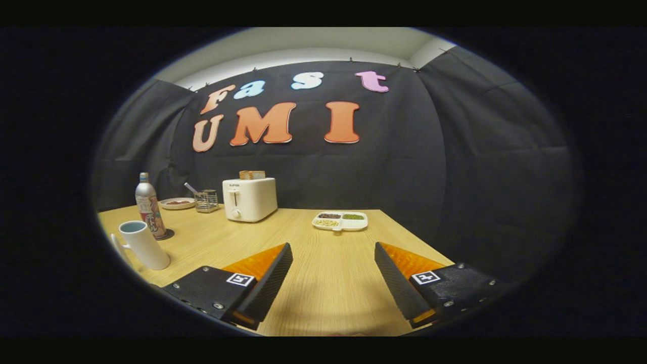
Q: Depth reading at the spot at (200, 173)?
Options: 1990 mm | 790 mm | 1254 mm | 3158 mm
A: 790 mm
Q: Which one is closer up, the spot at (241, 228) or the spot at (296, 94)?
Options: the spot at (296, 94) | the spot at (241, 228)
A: the spot at (241, 228)
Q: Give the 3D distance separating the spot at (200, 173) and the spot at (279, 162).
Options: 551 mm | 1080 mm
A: 551 mm
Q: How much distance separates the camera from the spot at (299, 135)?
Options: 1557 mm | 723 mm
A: 723 mm
